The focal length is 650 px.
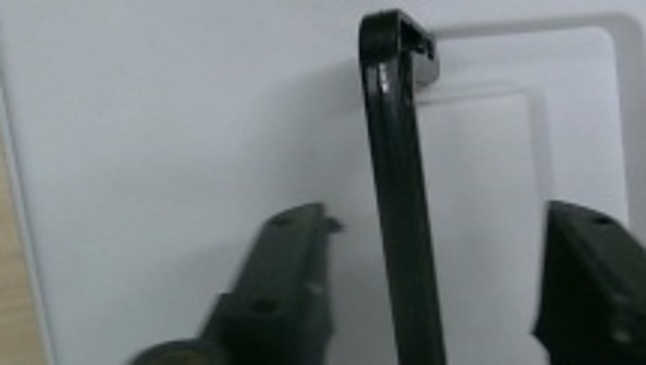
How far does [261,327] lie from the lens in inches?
3.10

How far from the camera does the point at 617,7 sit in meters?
0.212

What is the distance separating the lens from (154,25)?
0.654 feet

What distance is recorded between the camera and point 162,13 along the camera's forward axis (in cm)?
19.9

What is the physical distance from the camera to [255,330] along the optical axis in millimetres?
79

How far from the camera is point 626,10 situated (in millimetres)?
213
